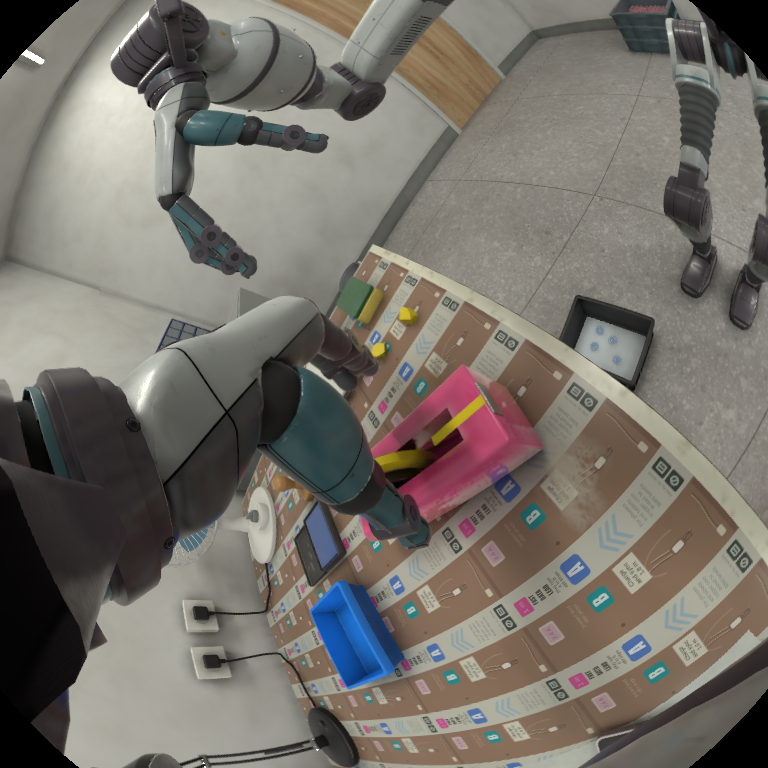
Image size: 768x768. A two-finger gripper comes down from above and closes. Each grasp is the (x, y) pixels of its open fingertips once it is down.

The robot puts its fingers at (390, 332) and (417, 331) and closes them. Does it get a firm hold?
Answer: No

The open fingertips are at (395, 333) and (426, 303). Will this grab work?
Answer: Yes

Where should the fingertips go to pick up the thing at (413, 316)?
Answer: [[395, 324], [426, 308]]

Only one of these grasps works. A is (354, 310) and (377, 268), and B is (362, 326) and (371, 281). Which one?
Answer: B

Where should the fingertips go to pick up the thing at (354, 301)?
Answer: [[351, 321], [374, 280]]

